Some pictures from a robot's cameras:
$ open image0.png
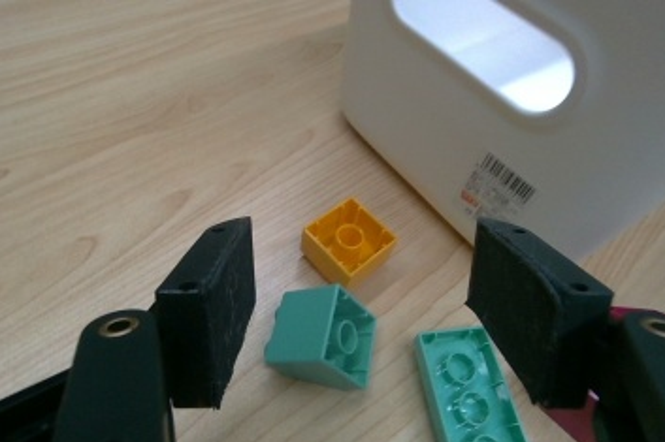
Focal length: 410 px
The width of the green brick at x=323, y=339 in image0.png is 4.2 cm.
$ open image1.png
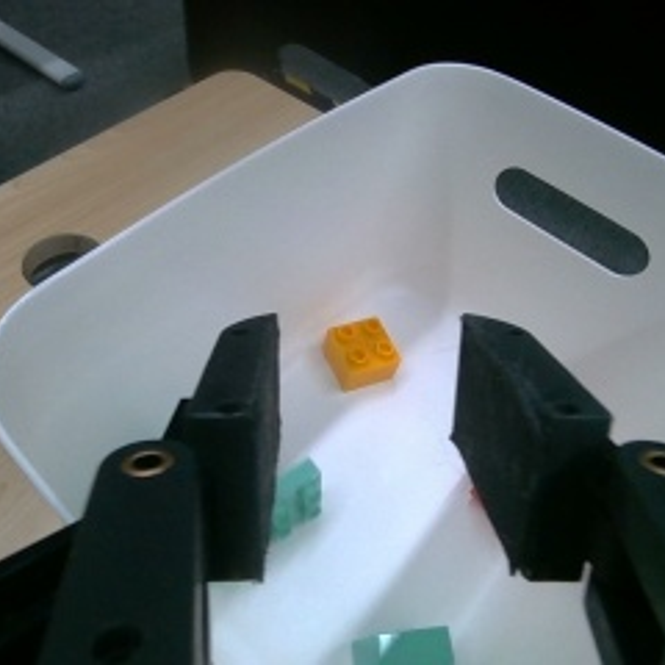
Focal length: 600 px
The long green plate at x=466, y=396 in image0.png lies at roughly 16.4 cm from the camera.
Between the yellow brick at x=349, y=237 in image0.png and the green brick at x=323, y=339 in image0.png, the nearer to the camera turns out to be the green brick.
